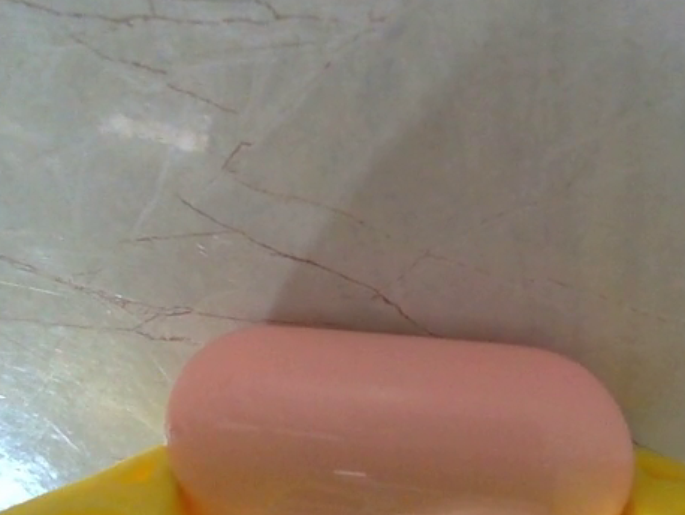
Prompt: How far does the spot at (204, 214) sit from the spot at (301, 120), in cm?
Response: Roughly 1.9 cm.

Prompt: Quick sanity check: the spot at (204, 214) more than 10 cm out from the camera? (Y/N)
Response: N.

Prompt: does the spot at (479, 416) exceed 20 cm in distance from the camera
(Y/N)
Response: N.

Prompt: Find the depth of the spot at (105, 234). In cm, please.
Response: That's 7.9 cm.

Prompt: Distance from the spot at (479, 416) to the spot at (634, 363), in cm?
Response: ~2.4 cm

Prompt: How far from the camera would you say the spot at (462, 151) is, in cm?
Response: Roughly 6.3 cm.

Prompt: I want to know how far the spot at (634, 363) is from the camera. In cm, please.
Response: 7.5 cm or so.

